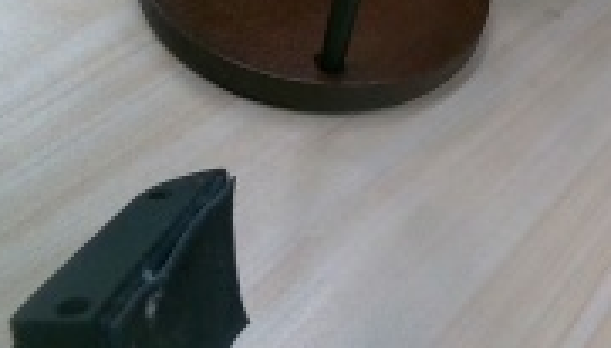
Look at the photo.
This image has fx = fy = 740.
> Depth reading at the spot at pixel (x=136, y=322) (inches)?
About 3.0 inches from the camera.
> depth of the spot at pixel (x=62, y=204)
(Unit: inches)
Maybe 7.0 inches.
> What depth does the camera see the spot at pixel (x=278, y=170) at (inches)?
About 7.5 inches from the camera.
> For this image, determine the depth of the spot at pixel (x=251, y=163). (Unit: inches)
Roughly 7.5 inches.
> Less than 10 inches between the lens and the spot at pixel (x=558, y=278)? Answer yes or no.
yes
